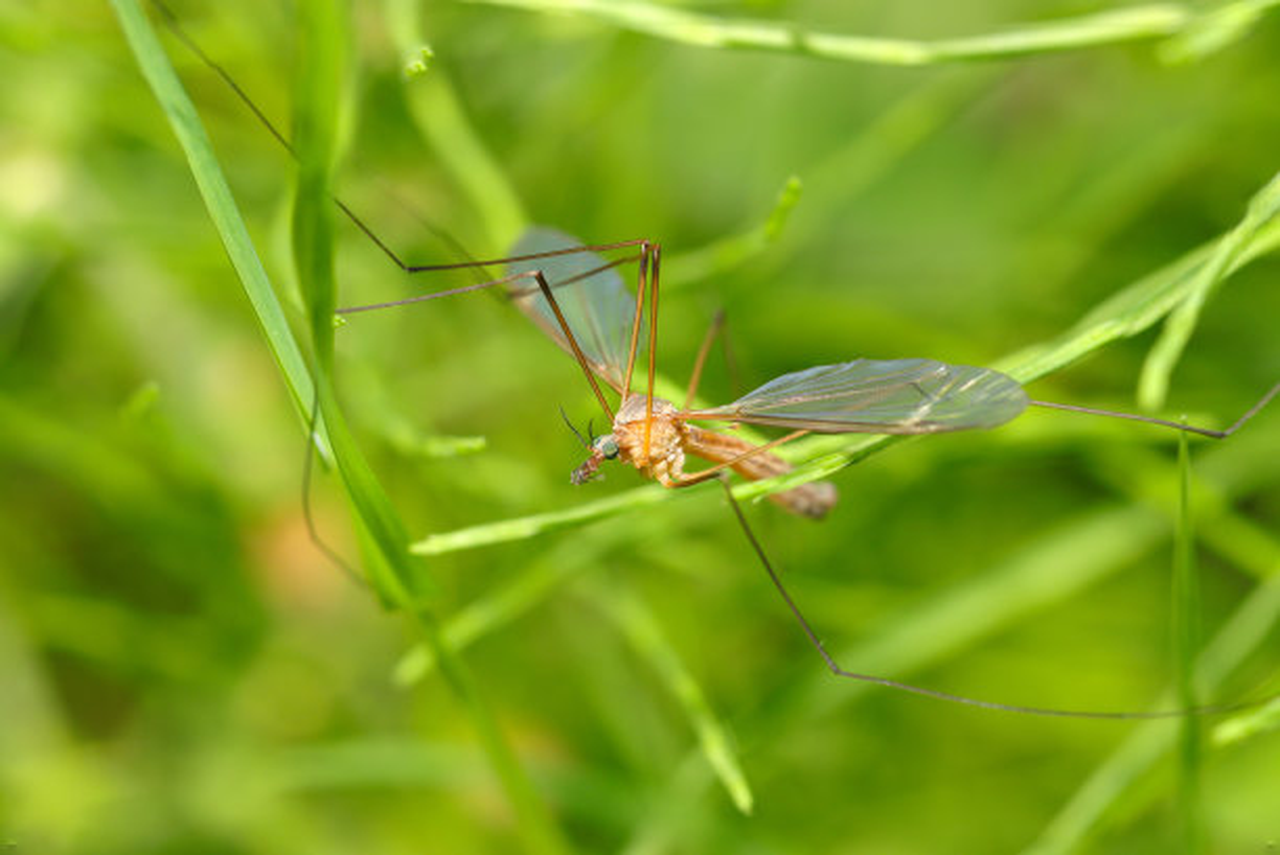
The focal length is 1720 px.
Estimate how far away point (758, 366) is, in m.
0.127
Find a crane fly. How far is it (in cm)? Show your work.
Location: (764, 404)
Edge pixels: (517, 304), (1007, 421)
Apparent size = sqrt((1007 - 517)^2 + (421 - 304)^2) = 504 px
Actual size: about 2.8 cm
Depth = focal length * actual size / apparent size = 1720 * 2.8 / 504 = 9.6 cm
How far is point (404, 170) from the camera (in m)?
0.117
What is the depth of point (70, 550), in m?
0.120
